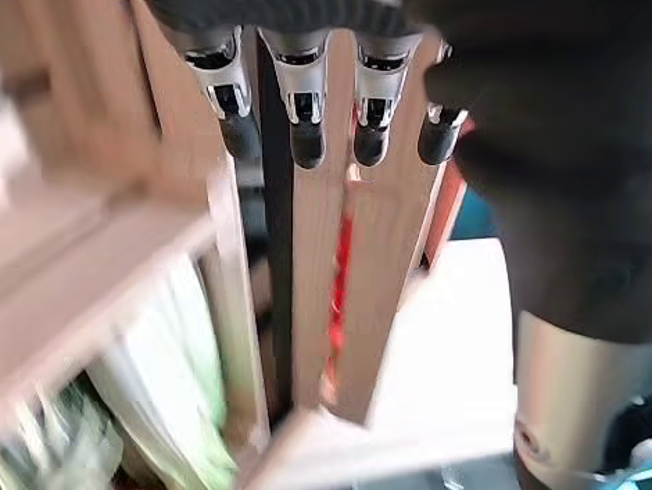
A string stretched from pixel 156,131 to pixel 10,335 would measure 17.0 cm.
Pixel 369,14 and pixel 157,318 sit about 35.9 cm from each other.
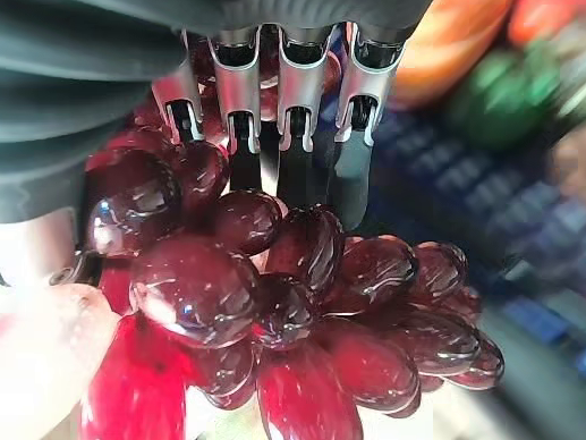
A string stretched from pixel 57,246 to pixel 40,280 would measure 0.8 cm.
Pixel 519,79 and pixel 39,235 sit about 37.9 cm from each other.
